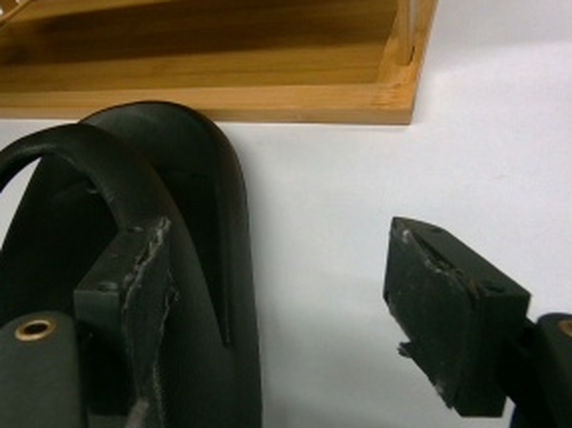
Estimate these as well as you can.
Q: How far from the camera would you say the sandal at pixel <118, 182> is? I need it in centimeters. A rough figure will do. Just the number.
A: 12
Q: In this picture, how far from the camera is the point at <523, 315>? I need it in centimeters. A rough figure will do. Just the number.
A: 7
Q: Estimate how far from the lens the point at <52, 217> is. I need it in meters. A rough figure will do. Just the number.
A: 0.19
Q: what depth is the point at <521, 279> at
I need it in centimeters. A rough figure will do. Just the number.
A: 15
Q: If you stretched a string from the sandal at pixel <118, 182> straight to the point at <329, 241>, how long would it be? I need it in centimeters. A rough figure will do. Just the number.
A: 9
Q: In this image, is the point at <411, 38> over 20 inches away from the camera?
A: No.
